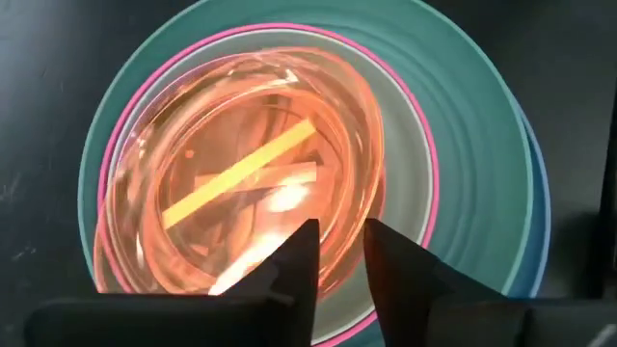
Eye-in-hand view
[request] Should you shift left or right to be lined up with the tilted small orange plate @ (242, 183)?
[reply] left
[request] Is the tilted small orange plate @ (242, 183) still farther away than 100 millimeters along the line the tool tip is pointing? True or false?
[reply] false
